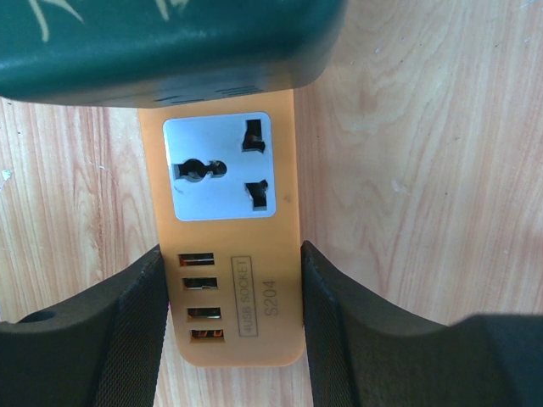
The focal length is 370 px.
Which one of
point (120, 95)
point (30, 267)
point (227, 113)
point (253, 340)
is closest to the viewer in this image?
point (120, 95)

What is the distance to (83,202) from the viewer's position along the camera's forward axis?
156 millimetres

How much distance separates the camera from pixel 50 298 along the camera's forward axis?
173 mm

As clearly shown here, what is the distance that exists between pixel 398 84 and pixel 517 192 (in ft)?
0.208

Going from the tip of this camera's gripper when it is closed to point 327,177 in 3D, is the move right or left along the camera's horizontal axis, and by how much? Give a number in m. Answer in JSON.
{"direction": "right", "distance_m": 0.036}

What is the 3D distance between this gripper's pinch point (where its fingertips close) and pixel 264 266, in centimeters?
2.6

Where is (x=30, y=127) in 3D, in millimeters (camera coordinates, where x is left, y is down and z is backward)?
(101, -32, -147)

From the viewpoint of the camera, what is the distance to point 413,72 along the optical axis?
0.441 ft

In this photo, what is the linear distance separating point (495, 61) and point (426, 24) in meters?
0.028

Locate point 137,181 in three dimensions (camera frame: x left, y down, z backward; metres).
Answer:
(0.057, -0.010, -0.152)

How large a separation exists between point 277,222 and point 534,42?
0.355ft

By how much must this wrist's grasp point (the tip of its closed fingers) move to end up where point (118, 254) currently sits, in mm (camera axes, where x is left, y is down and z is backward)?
(56, 5, -14)

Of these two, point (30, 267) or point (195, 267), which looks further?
point (30, 267)

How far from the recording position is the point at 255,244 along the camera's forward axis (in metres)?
0.123

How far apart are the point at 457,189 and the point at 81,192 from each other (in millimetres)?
156

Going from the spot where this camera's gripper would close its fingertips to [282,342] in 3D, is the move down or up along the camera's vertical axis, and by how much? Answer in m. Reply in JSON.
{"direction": "down", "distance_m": 0.032}

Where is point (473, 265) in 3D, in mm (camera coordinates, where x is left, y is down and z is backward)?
(-84, 26, -156)

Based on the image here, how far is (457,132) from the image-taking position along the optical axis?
14.0 cm

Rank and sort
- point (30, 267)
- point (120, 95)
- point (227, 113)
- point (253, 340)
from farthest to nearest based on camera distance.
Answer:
point (30, 267)
point (253, 340)
point (227, 113)
point (120, 95)

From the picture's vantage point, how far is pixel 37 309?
17.5 centimetres

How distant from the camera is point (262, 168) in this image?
11.6 centimetres

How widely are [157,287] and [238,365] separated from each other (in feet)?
0.152

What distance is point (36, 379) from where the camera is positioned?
54 millimetres

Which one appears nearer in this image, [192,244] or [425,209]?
[192,244]

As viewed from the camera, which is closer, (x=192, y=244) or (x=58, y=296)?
(x=192, y=244)

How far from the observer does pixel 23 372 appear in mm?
51

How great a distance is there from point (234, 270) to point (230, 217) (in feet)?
0.062
